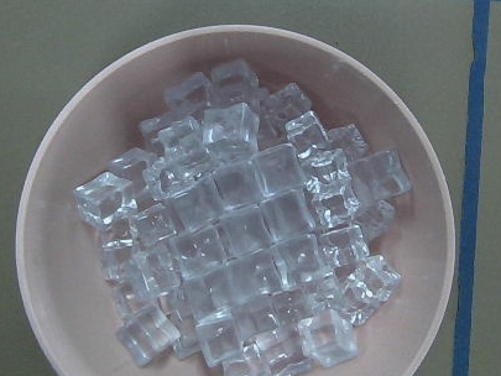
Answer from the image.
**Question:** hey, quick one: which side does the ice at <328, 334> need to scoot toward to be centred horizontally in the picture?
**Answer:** left

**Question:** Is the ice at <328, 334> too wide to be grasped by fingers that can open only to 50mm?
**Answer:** No

